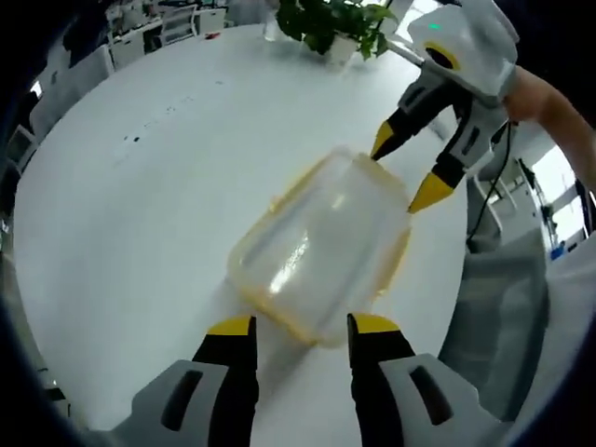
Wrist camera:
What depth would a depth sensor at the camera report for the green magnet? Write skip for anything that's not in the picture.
skip

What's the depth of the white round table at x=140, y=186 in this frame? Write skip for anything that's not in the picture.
19.7 centimetres

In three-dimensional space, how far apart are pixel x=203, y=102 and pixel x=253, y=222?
26.2 centimetres

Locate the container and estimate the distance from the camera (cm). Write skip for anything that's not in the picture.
x=321, y=247, 22.4 centimetres

